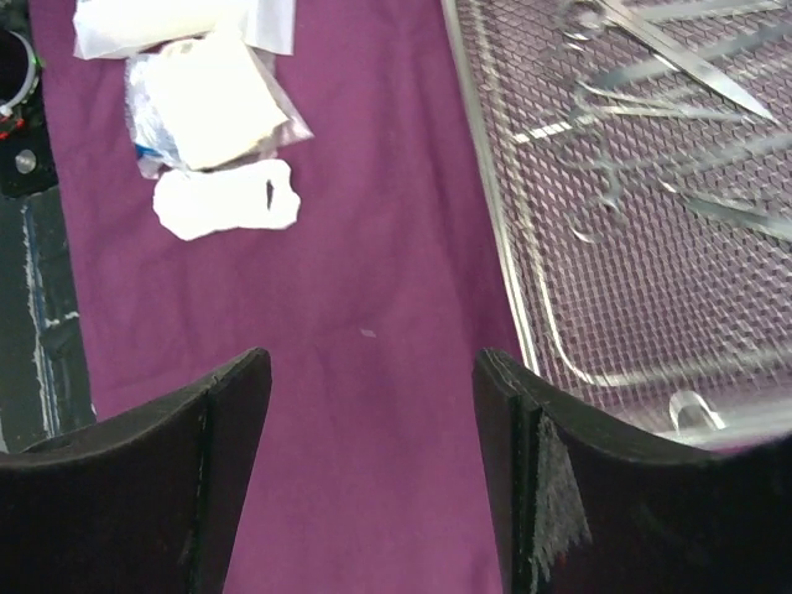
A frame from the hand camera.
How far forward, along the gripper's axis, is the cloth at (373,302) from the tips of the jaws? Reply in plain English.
Looks like 0.123 meters.
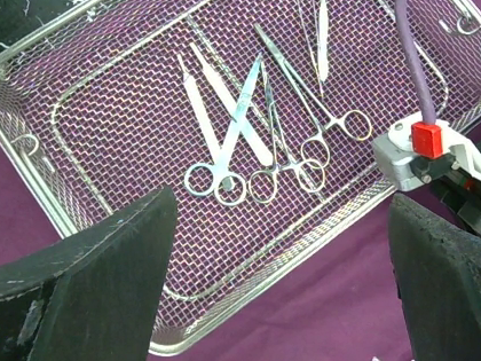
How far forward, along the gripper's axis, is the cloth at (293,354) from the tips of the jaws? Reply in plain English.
Looks like 0.024 meters.
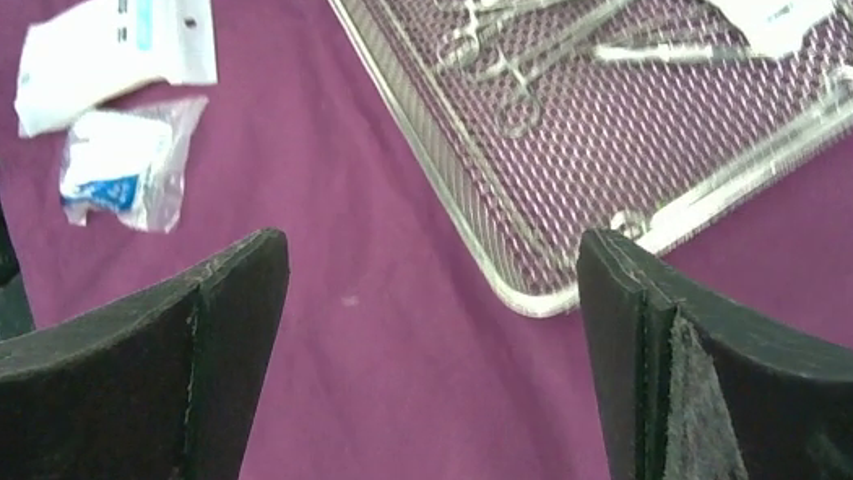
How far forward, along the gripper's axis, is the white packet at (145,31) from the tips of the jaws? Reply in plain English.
Looks like 0.293 meters.
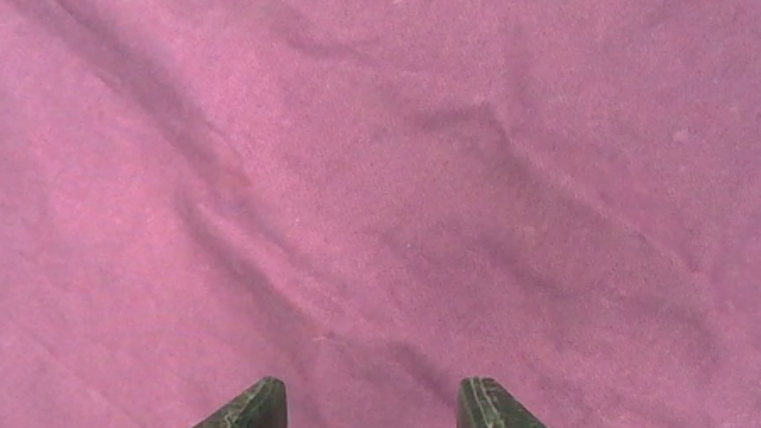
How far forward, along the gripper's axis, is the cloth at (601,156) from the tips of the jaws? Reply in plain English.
Looks like 0.085 meters.
